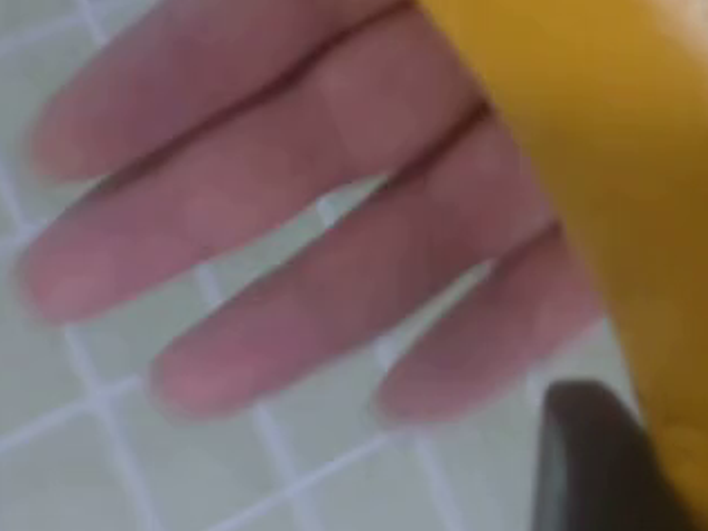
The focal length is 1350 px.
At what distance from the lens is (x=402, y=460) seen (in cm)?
37.9

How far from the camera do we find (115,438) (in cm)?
35.0

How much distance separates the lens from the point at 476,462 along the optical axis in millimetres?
388

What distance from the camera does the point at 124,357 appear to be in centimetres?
35.2

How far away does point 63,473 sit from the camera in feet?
1.132

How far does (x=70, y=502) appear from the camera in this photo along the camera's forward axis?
0.345 meters

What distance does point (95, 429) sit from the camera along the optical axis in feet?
1.142

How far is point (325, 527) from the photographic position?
370 mm
